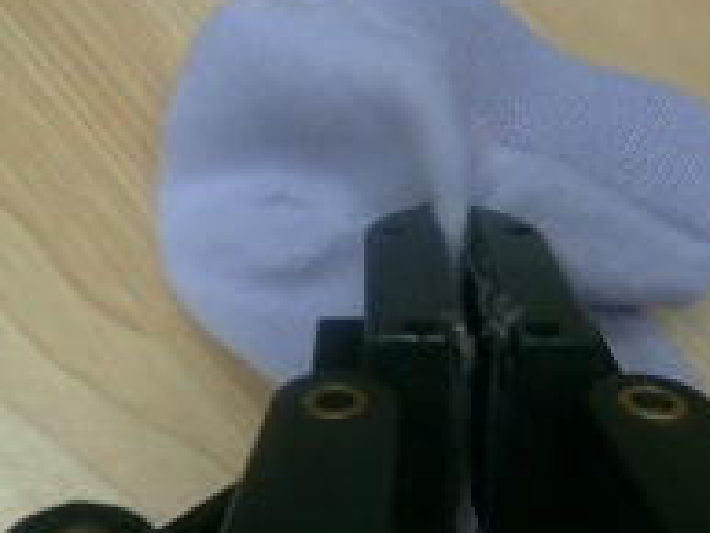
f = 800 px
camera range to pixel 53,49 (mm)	135
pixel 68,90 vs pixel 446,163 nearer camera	pixel 446,163
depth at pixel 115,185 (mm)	128
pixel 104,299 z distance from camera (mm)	123
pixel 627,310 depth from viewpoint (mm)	105
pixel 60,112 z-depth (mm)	132
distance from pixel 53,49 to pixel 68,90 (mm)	8
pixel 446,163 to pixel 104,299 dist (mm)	57
